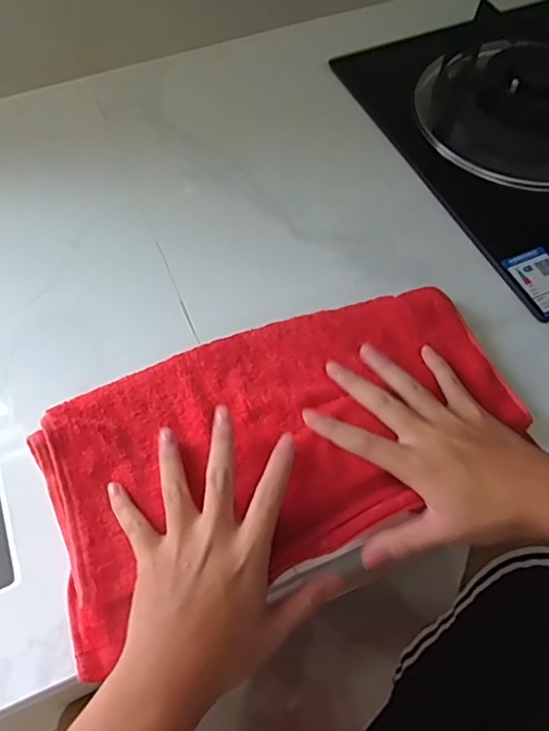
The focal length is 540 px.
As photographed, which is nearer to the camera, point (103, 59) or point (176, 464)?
point (176, 464)

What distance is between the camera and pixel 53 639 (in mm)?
353

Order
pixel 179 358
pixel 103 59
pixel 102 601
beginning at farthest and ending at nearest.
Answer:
pixel 103 59, pixel 179 358, pixel 102 601

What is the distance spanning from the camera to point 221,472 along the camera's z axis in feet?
1.168

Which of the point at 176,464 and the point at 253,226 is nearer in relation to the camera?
the point at 176,464

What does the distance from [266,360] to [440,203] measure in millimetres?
250

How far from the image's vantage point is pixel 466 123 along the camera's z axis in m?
0.561

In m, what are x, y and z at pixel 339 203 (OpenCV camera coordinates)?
(0.064, -0.160, 0.535)

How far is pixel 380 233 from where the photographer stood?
50.9 cm

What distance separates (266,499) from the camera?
350mm

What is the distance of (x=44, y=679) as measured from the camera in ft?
1.115

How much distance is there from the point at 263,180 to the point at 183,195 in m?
0.084

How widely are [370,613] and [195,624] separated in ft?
3.221

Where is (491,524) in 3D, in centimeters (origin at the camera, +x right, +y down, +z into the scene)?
(13.8, 10.1, 34.6)

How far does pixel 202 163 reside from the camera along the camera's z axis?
1.905ft

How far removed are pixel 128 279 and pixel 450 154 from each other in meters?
0.346

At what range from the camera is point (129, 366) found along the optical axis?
18.08 inches

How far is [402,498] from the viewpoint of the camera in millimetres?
373

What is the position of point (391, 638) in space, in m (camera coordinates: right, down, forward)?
(0.246, 0.573, 1.141)

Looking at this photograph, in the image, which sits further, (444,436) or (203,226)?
(203,226)

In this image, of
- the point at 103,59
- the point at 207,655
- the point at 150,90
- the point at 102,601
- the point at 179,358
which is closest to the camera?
the point at 207,655

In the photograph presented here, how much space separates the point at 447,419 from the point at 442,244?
0.648 feet

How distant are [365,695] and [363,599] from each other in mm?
183
